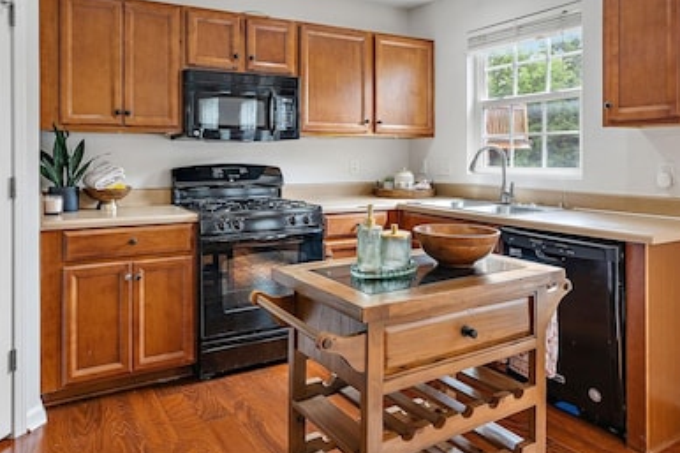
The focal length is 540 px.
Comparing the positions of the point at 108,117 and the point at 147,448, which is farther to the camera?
the point at 108,117

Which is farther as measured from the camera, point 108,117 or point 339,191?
point 339,191

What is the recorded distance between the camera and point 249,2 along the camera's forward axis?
3.59 m

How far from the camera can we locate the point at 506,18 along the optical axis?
11.5ft

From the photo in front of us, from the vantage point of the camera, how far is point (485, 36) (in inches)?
145

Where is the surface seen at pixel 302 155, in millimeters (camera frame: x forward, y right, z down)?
(3946, -290, -531)

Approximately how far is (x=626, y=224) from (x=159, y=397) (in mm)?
2408

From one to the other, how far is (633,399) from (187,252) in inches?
85.5

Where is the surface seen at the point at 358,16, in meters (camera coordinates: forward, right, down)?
(4.11, 0.14, -1.66)

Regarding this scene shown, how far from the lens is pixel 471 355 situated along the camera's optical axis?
1626 mm

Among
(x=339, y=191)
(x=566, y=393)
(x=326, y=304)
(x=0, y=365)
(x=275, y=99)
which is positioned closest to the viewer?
(x=326, y=304)

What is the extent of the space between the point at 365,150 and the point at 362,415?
3.03m

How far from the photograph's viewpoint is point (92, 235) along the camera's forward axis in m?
2.59

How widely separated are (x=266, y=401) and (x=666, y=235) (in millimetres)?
1961

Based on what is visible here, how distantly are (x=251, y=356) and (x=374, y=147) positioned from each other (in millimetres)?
1990

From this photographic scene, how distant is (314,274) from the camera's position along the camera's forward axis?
5.34 ft

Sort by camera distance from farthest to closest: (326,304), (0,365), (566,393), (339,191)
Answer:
(339,191) > (566,393) > (0,365) > (326,304)

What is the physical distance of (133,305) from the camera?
2747 mm

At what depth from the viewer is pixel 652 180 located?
284 cm

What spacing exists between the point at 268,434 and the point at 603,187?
2.21 m

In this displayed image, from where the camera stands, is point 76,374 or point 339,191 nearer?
point 76,374

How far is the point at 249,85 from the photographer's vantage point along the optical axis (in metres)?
3.28

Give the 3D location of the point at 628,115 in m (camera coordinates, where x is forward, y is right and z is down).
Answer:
(2.61, 1.37, -0.54)
